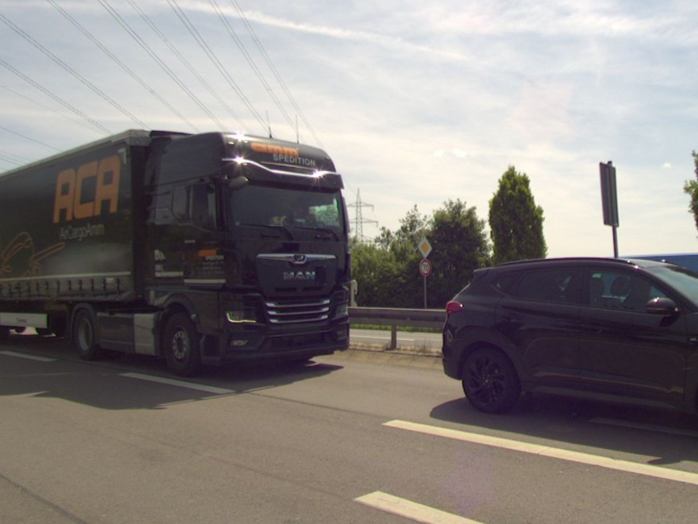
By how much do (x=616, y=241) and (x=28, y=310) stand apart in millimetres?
13998

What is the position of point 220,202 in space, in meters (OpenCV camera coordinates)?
(-1.82, -0.82, 9.98)

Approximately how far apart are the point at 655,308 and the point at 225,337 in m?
6.17

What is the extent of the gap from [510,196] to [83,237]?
68.1 feet

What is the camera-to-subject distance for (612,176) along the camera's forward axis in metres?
9.46

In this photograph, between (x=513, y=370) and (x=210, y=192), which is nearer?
(x=513, y=370)

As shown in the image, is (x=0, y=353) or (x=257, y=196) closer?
(x=257, y=196)

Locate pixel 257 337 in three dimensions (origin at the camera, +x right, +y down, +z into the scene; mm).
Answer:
(-1307, 1064, 9966)

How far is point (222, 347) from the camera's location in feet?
32.8

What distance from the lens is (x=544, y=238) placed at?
30.0 m

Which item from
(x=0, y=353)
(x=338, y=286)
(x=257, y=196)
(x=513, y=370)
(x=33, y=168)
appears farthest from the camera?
(x=0, y=353)

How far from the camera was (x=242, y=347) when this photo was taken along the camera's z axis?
32.7ft

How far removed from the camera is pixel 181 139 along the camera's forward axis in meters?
12.3

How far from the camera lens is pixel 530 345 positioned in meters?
6.72

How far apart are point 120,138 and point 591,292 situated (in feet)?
28.7

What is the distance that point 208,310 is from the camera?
10.2 meters

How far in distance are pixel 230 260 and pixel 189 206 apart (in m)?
1.44

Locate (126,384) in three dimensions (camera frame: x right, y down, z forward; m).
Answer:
(-3.27, 1.77, 10.38)

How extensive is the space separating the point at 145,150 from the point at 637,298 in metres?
8.31

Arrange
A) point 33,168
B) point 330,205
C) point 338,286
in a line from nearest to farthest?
point 338,286, point 330,205, point 33,168

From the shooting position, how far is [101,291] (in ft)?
41.2

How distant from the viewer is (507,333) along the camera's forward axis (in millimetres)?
7021

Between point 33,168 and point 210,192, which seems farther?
point 33,168
